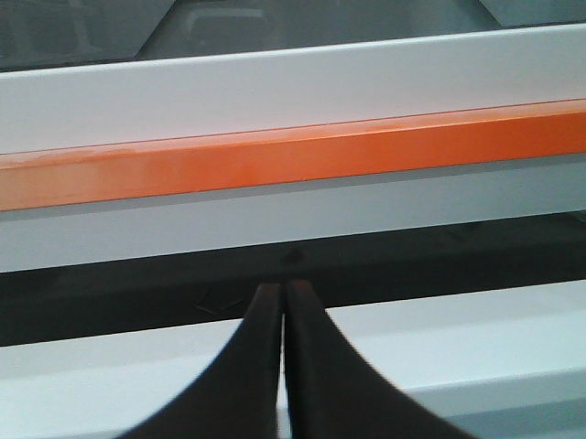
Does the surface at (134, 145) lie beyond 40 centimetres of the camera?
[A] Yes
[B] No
B
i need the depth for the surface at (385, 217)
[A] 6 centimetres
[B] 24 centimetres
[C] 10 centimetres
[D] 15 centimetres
B
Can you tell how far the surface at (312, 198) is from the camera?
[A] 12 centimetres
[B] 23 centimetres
B
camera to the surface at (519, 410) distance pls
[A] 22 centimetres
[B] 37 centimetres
A
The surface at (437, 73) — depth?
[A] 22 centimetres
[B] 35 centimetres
A
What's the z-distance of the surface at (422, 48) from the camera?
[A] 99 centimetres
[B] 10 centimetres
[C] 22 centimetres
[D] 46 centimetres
C
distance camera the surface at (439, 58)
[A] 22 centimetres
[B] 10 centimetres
A
